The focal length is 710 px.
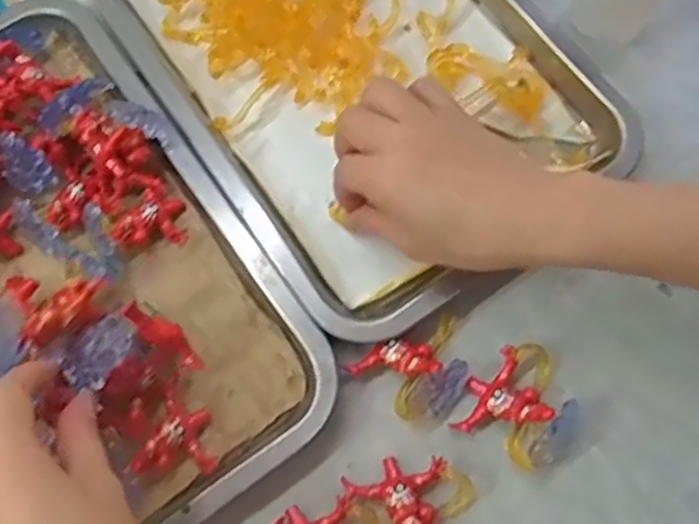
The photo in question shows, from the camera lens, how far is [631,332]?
376 mm

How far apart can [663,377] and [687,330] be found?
0.095 feet

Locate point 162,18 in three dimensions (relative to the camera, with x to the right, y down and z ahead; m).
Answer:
(-0.117, -0.152, 0.429)

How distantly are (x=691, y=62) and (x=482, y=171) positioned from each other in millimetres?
187

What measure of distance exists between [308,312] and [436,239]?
0.077 meters

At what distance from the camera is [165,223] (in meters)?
0.381

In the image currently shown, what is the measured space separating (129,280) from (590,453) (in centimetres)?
25.2

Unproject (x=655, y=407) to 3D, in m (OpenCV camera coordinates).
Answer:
(0.153, 0.072, 0.365)

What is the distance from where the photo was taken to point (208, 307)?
1.231 feet

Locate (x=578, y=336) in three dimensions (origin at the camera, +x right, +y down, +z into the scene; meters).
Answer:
(0.117, 0.037, 0.372)

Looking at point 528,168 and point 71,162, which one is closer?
point 528,168

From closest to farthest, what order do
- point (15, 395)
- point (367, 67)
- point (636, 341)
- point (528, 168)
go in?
point (15, 395), point (528, 168), point (636, 341), point (367, 67)

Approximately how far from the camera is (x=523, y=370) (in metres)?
0.360

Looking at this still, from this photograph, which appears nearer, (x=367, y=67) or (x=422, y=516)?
(x=422, y=516)

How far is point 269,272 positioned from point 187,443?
0.300ft

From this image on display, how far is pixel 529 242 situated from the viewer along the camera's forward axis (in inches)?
12.42

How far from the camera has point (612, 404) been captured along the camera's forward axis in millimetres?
364

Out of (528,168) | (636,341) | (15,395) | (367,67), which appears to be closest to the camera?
(15,395)

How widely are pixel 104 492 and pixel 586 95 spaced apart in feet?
1.047

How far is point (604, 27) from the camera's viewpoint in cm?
41.7

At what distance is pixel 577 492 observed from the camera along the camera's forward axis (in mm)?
350

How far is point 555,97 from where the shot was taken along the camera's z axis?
41.0cm

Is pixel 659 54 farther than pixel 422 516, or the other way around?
pixel 659 54
